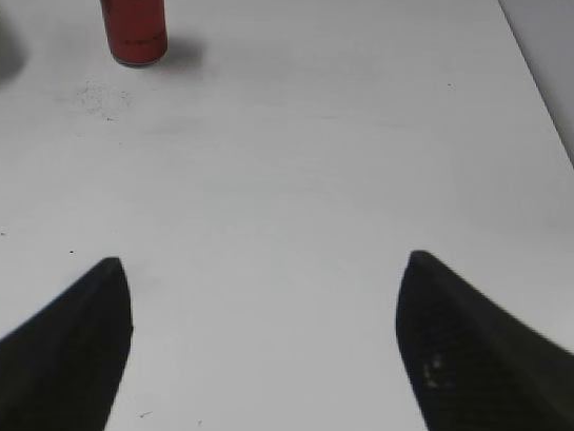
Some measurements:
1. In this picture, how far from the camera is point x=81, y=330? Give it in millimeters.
Around 91 mm.
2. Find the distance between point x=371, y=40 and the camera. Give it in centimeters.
The camera is 52.5 cm from point x=371, y=40.
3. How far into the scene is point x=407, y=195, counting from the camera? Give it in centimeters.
Roughly 40.1 cm.
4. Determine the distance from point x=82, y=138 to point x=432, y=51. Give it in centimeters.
About 34.6 cm apart.
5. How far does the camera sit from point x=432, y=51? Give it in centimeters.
It's roughly 52.1 cm from the lens.
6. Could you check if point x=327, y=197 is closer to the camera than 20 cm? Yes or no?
no
